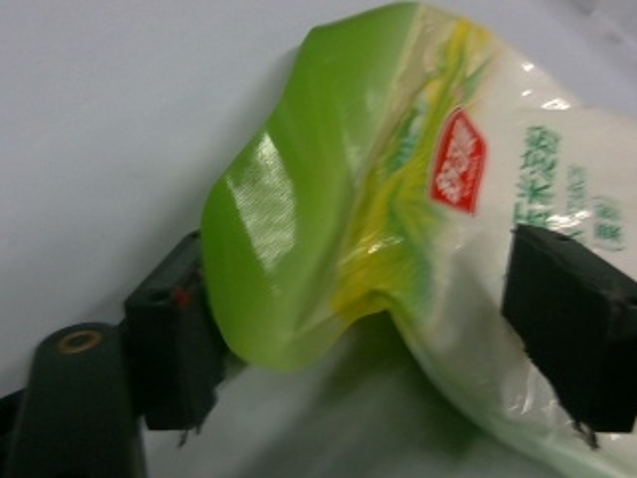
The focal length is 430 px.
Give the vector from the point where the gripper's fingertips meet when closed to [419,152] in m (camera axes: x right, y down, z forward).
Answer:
(0.013, -0.031, 0.001)

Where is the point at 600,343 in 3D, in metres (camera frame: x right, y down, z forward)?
(0.043, 0.016, 0.064)

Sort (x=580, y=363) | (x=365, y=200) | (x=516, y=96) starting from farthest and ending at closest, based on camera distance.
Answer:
(x=516, y=96), (x=365, y=200), (x=580, y=363)

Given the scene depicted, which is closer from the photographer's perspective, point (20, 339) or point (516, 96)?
point (20, 339)

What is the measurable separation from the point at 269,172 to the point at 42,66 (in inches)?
3.61

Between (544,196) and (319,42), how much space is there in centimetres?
8.2

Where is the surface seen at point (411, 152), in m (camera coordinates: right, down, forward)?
(0.025, -0.023, 0.114)

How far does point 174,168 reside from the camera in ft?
0.408

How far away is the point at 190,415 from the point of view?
6.9cm

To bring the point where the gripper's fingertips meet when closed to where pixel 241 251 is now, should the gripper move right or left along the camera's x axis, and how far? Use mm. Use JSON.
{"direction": "left", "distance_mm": 28}

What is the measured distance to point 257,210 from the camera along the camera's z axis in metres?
0.081

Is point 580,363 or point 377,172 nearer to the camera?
point 580,363

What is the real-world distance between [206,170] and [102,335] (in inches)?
2.77

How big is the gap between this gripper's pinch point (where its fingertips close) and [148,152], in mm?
71

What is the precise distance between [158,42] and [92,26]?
0.79 inches

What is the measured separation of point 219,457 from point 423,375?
0.053 m

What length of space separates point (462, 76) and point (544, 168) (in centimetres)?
3.9

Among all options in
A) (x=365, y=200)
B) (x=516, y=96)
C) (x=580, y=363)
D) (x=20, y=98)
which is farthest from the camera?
(x=516, y=96)

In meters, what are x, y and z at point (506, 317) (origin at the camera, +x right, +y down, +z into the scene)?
(0.040, 0.017, 0.090)

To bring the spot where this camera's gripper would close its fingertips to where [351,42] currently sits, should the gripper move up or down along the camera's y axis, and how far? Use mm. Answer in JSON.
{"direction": "up", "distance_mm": 68}

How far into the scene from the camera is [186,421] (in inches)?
2.71

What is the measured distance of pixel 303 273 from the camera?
79 millimetres

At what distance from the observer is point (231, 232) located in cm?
7.9

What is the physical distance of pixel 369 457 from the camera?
0.326ft

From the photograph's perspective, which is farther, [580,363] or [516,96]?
[516,96]

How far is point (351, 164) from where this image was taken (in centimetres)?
9.2

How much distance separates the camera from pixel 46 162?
0.115m
